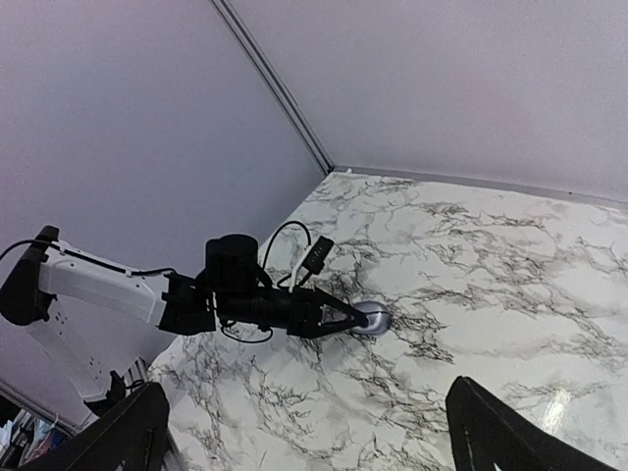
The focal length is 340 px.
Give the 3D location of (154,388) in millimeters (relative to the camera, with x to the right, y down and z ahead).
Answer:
(-46, 47, 89)

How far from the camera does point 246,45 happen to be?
753 millimetres

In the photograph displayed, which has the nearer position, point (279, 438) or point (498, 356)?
point (498, 356)

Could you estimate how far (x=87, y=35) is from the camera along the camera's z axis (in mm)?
542

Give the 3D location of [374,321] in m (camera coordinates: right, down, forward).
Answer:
(0.098, 0.126, 0.469)

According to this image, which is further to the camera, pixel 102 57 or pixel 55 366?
pixel 55 366

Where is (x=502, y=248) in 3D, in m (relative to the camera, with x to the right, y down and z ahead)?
(0.296, 0.023, 0.450)

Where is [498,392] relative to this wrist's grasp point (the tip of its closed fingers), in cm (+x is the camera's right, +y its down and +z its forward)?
(22.1, 13.0, 22.3)

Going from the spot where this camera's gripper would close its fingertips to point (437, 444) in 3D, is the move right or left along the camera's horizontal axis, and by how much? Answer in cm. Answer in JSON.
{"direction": "right", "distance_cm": 14.7}

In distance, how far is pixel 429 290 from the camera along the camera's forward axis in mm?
476

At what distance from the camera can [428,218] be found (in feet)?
1.919

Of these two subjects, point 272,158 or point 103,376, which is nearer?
point 103,376

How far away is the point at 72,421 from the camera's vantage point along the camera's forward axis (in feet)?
2.102

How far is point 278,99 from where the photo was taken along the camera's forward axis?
848 mm

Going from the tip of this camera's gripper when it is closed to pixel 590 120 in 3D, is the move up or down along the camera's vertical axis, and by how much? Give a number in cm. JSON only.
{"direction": "up", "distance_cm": 21.2}

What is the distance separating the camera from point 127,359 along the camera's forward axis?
0.721m

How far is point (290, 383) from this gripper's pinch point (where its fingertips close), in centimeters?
42.9

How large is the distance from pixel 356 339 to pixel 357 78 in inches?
19.48

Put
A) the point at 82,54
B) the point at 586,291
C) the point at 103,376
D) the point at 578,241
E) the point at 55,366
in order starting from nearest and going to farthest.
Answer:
the point at 586,291 < the point at 578,241 < the point at 103,376 < the point at 82,54 < the point at 55,366

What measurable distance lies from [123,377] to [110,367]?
0.046m

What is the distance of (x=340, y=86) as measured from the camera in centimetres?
68.6

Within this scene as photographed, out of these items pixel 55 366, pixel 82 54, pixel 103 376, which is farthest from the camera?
pixel 55 366

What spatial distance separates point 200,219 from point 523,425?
0.793 m

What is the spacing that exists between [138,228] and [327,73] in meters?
0.541

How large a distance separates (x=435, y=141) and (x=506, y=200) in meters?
0.186

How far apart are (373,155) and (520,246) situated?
44.3 cm

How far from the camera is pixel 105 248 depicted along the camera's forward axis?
661mm
